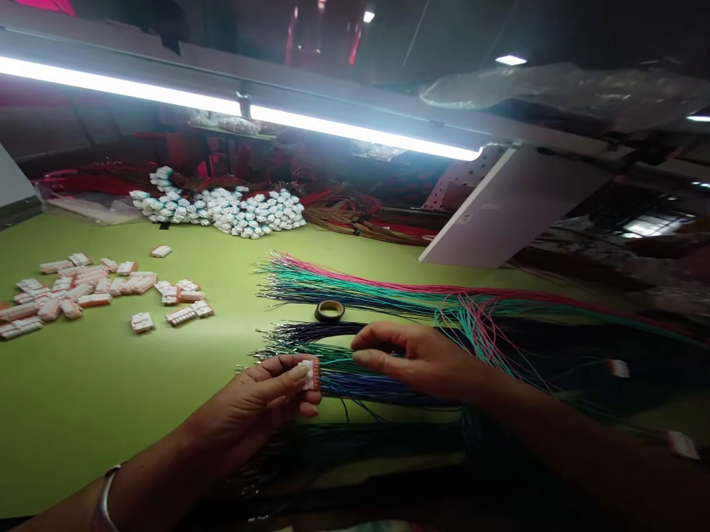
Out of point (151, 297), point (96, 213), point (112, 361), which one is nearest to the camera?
point (112, 361)

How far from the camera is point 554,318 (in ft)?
1.83

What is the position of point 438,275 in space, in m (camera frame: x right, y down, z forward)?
(0.203, 0.033, 0.612)

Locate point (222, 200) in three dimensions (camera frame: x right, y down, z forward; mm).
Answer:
(-291, -190, 474)

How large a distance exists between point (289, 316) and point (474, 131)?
40.0cm

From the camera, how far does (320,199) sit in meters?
0.70

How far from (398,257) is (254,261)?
353 mm

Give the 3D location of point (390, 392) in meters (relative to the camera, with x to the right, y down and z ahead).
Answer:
(0.042, 0.210, 0.293)

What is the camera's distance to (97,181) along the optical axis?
0.53 meters

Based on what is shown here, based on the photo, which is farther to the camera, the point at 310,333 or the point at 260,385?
the point at 310,333

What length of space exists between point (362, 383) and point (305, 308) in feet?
0.53

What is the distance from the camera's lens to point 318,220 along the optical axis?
0.66 meters

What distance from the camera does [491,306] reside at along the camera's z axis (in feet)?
1.69

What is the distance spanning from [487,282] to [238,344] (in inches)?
24.31

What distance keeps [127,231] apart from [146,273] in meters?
0.21

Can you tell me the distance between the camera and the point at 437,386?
0.19 metres

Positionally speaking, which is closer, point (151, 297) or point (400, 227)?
point (151, 297)

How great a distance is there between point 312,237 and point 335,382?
43.3 centimetres

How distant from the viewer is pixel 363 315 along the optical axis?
40.1cm

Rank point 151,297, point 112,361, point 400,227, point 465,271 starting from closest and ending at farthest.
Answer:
1. point 112,361
2. point 151,297
3. point 465,271
4. point 400,227

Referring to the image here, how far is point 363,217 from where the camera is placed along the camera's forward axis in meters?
0.73

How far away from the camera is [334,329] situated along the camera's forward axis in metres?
0.36
